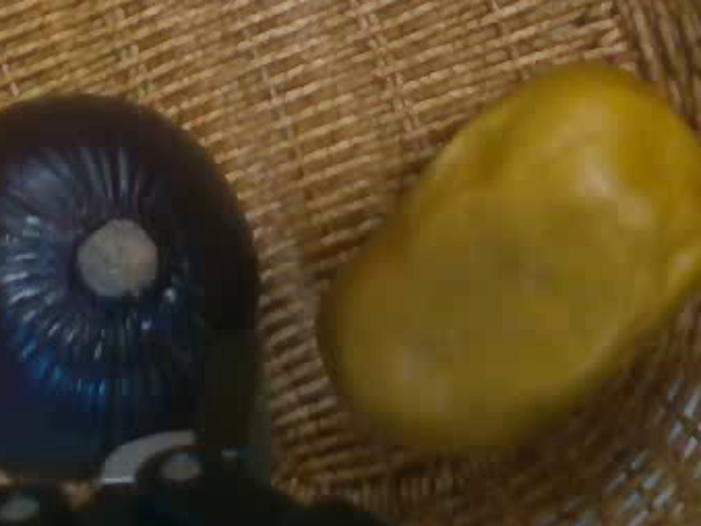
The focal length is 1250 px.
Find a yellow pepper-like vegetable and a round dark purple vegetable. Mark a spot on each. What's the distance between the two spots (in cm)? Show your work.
Yellow pepper-like vegetable: at (567, 220), depth ≈ 24.4 cm
Round dark purple vegetable: at (67, 251), depth ≈ 22.3 cm
Offset across the image ≈ 9.4 cm
Depth offset = 24.4 − 22.3 = 2.1 cm
Straight-line distance = √(offset across the image² + depth offset²) = √(9.4² + 2.1²) = 9.6 cm
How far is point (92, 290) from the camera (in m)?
0.22
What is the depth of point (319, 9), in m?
0.29
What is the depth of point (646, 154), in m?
0.24
